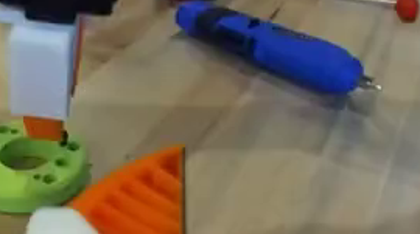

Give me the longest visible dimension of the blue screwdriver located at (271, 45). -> 22.0 cm
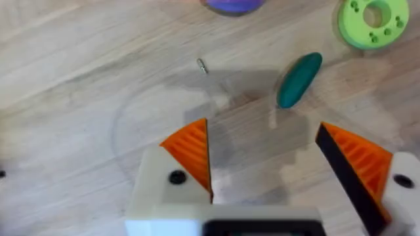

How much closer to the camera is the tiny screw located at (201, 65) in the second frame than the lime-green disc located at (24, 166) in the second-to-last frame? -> 6.4 cm
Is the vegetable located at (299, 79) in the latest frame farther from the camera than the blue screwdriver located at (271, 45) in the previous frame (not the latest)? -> No
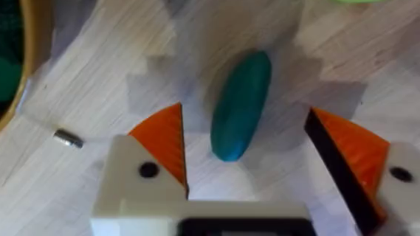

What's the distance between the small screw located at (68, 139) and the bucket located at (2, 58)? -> 13.9 cm
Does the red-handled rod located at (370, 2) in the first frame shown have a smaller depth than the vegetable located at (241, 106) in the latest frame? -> No
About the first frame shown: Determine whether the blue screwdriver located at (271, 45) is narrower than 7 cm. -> Yes
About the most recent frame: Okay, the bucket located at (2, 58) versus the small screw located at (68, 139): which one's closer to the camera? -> The bucket
